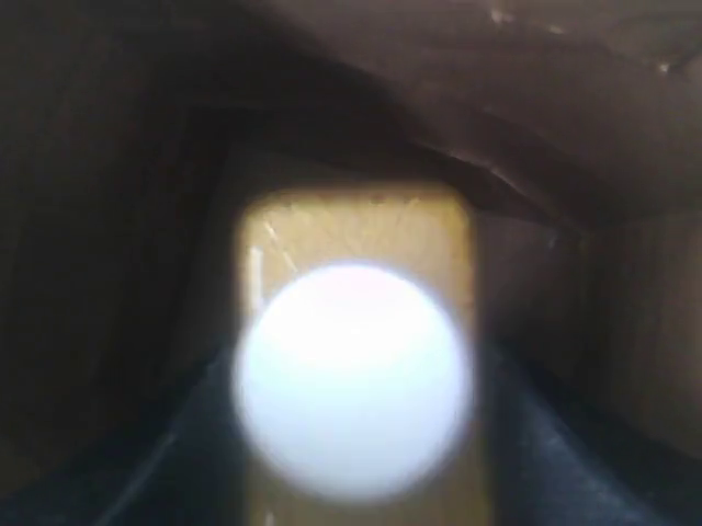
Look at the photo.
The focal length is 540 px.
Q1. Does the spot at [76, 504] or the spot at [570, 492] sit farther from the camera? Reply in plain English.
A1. Of the spot at [76, 504] and the spot at [570, 492], the more remote from the camera is the spot at [570, 492].

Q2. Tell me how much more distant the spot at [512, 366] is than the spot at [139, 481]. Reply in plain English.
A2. In this image, the spot at [512, 366] is behind the spot at [139, 481] by roughly 3.0 cm.

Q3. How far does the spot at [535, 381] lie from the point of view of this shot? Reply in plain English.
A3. The range from the camera to the spot at [535, 381] is 10.2 cm.

